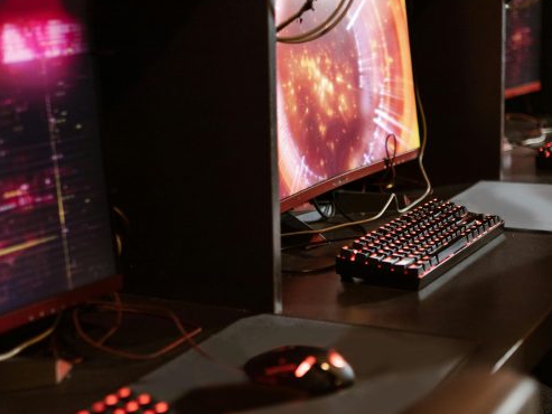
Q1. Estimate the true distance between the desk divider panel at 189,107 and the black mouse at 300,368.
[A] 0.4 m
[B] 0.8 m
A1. A

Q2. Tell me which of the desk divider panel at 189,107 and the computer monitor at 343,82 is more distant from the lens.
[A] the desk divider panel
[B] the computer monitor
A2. B

